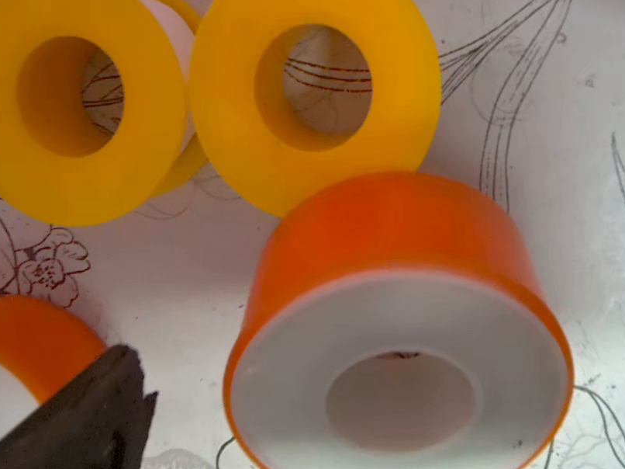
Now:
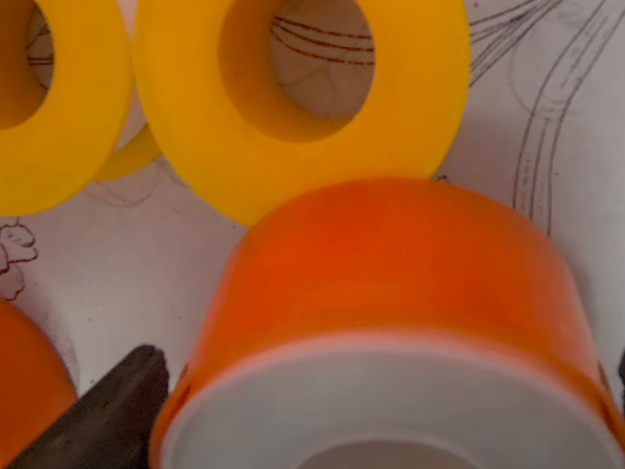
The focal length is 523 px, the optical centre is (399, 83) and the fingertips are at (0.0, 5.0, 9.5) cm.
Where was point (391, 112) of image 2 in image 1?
[385, 124]
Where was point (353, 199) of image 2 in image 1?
[360, 187]
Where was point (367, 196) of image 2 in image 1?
[370, 185]
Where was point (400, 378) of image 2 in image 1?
[405, 302]
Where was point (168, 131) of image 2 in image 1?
[217, 150]
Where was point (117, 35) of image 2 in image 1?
[175, 78]
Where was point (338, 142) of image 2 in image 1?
[347, 149]
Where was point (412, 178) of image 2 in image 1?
[403, 171]
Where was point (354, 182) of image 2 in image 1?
[360, 177]
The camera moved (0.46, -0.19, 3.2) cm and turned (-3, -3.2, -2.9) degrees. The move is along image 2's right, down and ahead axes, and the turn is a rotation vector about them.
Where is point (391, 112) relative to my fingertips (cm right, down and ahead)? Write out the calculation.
Same point in image 1: (385, 124)
Lens distortion: small
With the camera's turn undone = (385, 124) rotated by (3, 3.2, 2.9) degrees = (413, 97)
Disparity in x = 413 − 391 = 22 px
Pixels from centre = 413 − 399 = 14 px
Depth = (focal length × move right − pixels from centre × move ahead) ÷ disparity = (523 × 0.46 − 14 × 3.2) ÷ 22 = (240.58 − 44.8) ÷ 22 = 195.78 ÷ 22 = 8.9 cm
Right of the camera = (x − centre x) × depth ÷ focal length = (391 − 399) × 8.9 ÷ 523 = -0.1 cm
Down from the camera = (y − centre y) × depth ÷ focal length = (112 − 83) × 8.9 ÷ 523 = 0.5 cm
From the fingertips = (right, down, depth) − fingertips = (-0.1, 0.5, 8.9) − (0.0, 5.0, 9.5) = (-0.1, -4.5, -0.6) cm
Would the fingertips close on that exact spot? no
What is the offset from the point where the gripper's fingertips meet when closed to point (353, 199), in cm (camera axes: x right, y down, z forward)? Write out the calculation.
Same point in image 1: (360, 187)
Lens distortion: small
With the camera's turn undone = (360, 187) rotated by (3, 3.2, 2.9) degrees = (385, 157)
Disparity in y = 157 − 199 = -42 px
Pixels from centre = 157 − 83 = 74 px
Depth = (focal length × move down − pixels from centre × move ahead) ÷ disparity = (523 × (-0.19) − 74 × 3.2) ÷ (-42) = (-99.37 − 236.8) ÷ (-42) = -336.17 ÷ (-42) = 8.0 cm
Right of the camera = (x − centre x) × depth ÷ focal length = (353 − 399) × 8.0 ÷ 523 = -0.7 cm
Down from the camera = (y − centre y) × depth ÷ focal length = (199 − 83) × 8.0 ÷ 523 = 1.8 cm
From the fingertips = (right, down, depth) − fingertips = (-0.7, 1.8, 8.0) − (0.0, 5.0, 9.5) = (-0.7, -3.2, -1.5) cm
Would the fingertips close on that exact spot? no
